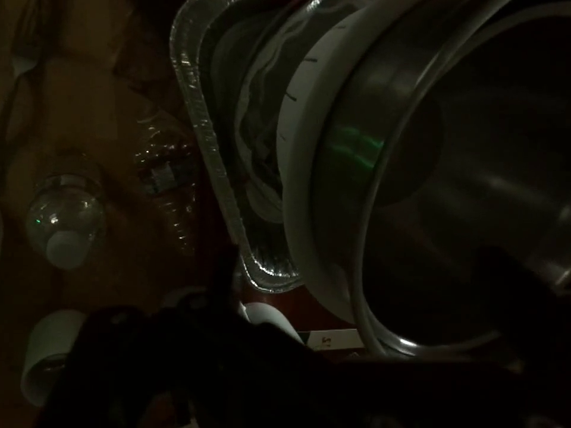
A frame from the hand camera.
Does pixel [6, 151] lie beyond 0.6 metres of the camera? No.
